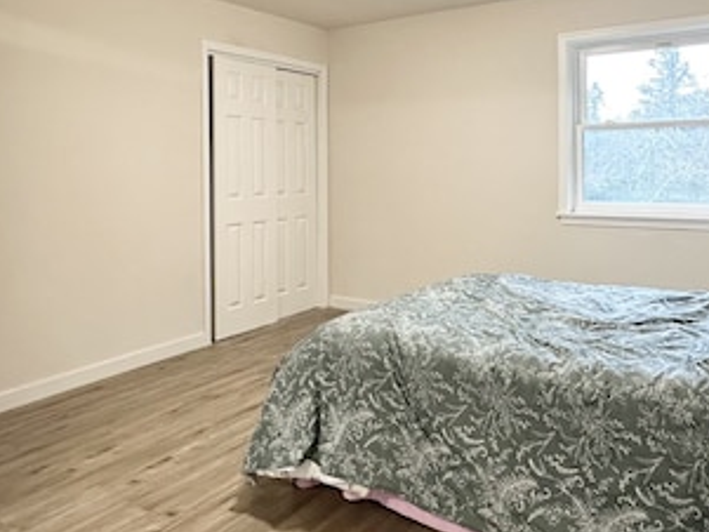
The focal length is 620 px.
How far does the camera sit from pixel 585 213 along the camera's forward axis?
3.91 m

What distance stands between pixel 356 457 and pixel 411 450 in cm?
21

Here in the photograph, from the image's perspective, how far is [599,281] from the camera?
3894 mm

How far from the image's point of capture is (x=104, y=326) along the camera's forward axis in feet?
12.6

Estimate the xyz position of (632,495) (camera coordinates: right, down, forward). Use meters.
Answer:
(0.77, 0.61, 1.76)

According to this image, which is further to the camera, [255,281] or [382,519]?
[255,281]

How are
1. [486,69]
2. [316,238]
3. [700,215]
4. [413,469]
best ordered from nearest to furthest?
[413,469] → [700,215] → [486,69] → [316,238]

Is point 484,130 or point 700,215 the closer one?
point 700,215

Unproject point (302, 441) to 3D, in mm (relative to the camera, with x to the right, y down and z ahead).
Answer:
(-171, 602, 2374)

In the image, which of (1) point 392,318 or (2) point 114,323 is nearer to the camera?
(1) point 392,318

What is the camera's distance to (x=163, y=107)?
3937 millimetres

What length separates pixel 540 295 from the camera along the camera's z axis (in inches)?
111

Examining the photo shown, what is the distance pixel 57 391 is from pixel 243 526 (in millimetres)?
1779

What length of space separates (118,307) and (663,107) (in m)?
3.53

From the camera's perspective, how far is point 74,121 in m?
3.51

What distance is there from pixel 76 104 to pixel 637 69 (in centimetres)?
337

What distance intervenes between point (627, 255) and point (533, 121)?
1.07m

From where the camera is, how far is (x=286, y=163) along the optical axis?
193 inches

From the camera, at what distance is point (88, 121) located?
3573mm

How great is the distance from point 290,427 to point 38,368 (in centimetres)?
183

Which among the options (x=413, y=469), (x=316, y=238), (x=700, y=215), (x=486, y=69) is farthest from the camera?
(x=316, y=238)

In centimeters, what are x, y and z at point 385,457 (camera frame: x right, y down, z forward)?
(12, 63, 224)

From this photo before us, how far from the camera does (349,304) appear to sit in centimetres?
528
